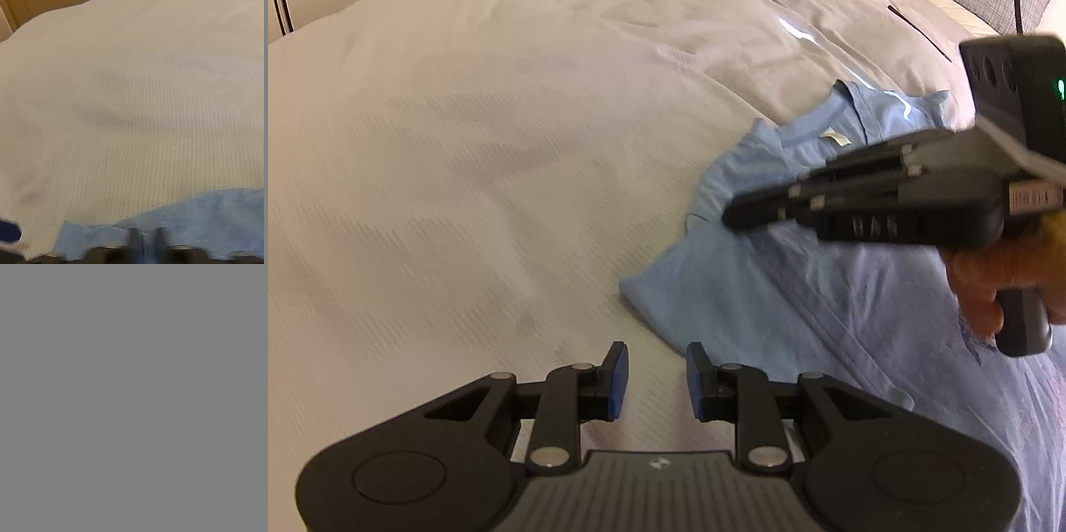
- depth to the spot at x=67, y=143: 234 mm.
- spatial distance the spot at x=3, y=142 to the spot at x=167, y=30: 284 mm.
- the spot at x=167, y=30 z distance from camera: 395 mm.
